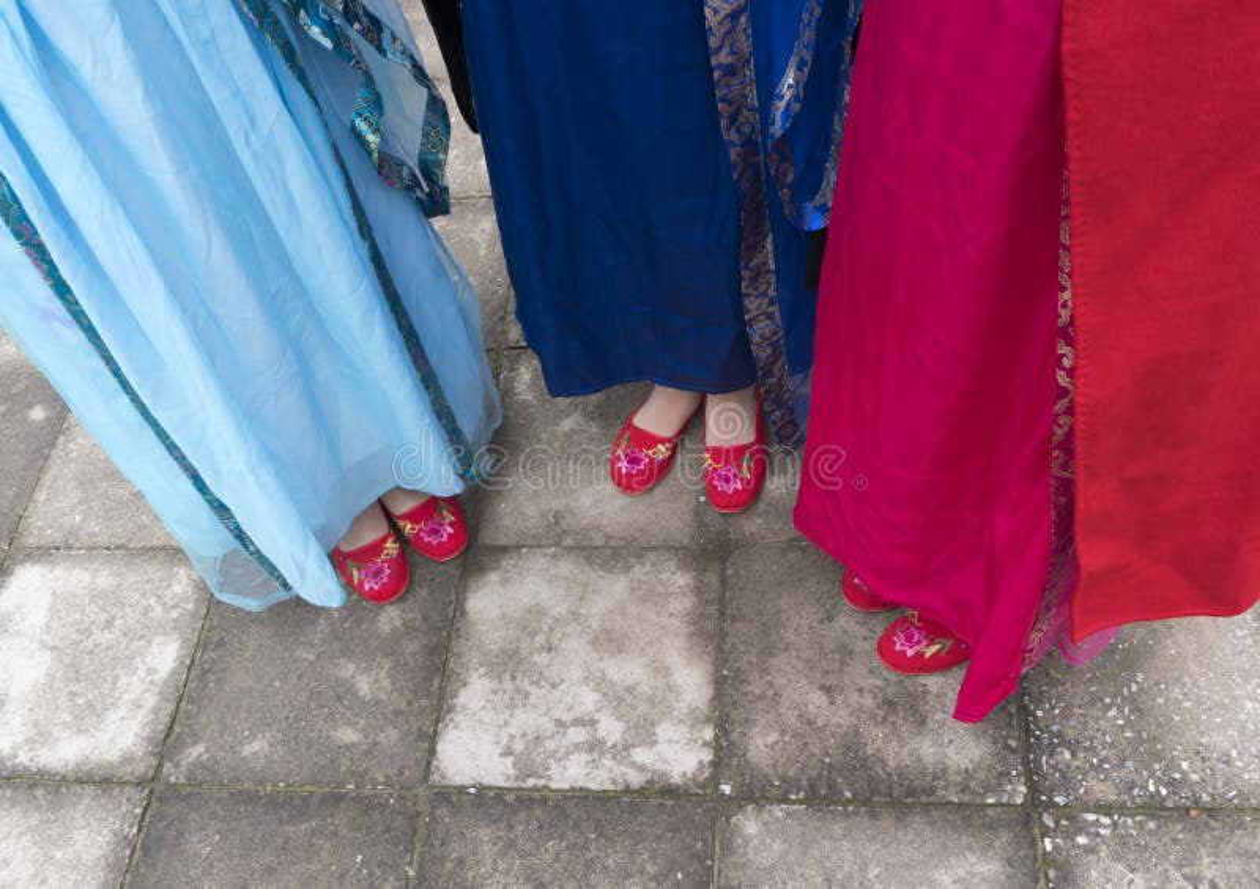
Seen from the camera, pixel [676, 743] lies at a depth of 1.79 m.
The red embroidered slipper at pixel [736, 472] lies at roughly 1.98 m from the camera.
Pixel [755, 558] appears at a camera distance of 1.94 m.
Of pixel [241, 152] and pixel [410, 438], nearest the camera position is pixel [241, 152].
